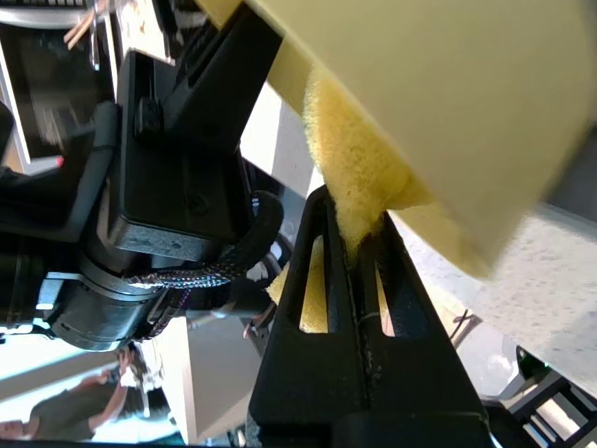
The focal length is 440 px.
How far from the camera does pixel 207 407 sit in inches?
66.88

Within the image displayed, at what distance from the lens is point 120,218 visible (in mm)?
146

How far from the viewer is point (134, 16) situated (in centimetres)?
98.4

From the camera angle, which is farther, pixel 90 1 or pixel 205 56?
pixel 90 1

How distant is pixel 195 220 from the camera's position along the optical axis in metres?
0.158

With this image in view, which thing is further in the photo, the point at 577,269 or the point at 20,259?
the point at 577,269

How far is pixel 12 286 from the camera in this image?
0.635 ft

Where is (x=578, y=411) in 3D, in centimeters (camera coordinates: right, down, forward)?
(56.1, 37.5, 87.7)

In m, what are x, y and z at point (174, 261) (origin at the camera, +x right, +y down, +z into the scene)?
(-0.051, 0.015, 0.183)

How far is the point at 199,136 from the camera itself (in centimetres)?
16.7

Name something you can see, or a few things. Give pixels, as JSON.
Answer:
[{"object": "bowl", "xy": [444, 60]}]

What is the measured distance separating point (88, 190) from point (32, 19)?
1125 mm

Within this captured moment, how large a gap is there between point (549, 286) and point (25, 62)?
4.084ft

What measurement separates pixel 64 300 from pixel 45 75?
1.140 meters

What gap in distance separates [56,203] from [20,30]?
112.0cm

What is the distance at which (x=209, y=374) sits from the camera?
1.712 meters

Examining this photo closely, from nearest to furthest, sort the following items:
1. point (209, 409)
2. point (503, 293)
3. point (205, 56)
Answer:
1. point (205, 56)
2. point (503, 293)
3. point (209, 409)

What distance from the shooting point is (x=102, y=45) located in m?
1.141
